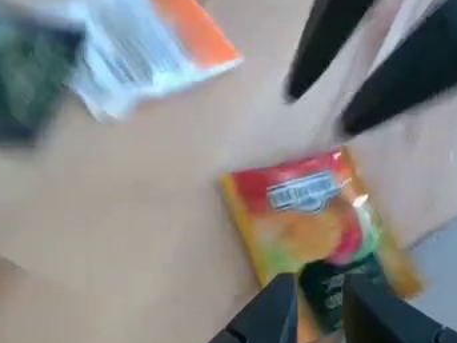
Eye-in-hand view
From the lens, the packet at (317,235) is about 0.18 m away.
